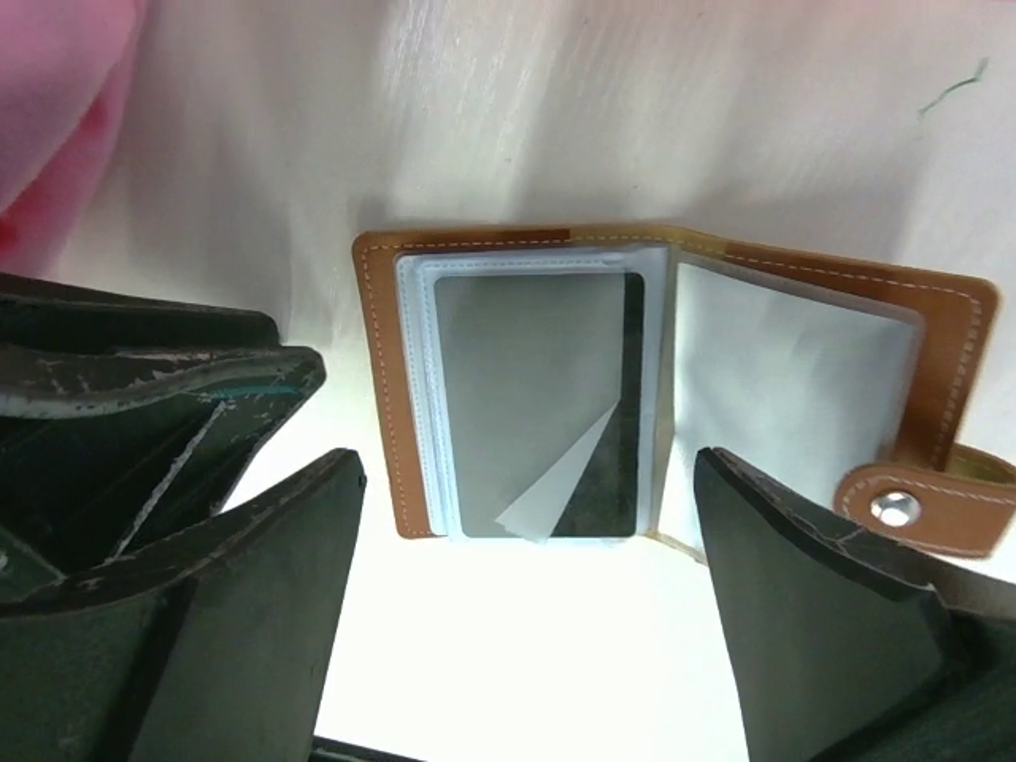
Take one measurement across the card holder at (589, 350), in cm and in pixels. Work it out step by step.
Physical span ≈ 15.0 cm
Edges: (377, 392), (969, 392)
Span in the image = 969 − 377 = 592 px
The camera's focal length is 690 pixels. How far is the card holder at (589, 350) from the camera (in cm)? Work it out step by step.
Distance = focal length × physical span / span in the image = 690 × 15.0 / 592 = 17.5 cm
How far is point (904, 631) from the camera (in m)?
0.066
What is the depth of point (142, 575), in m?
0.080
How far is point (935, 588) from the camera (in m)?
0.075
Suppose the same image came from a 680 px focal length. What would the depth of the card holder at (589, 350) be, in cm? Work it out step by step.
Distance = focal length × physical span / span in the image = 680 × 15.0 / 592 = 17.2 cm
